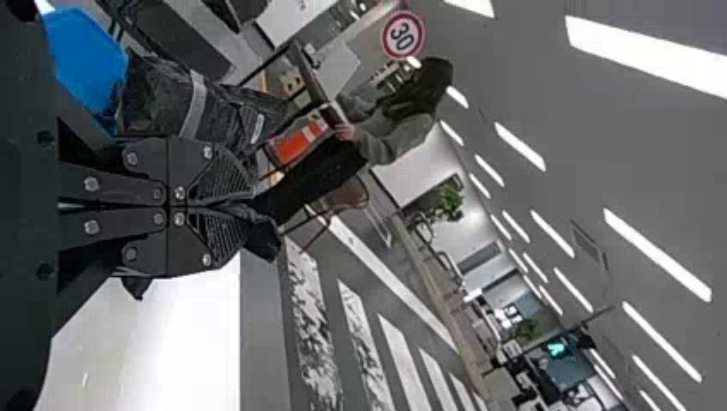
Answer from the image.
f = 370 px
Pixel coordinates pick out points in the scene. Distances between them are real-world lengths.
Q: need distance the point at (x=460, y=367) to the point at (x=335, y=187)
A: 4.97 meters
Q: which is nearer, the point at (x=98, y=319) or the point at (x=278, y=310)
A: The point at (x=98, y=319)
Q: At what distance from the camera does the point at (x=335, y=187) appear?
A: 2.14 meters
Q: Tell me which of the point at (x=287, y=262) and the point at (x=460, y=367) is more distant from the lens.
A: The point at (x=460, y=367)
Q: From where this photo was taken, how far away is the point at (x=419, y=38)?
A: 3.55 meters
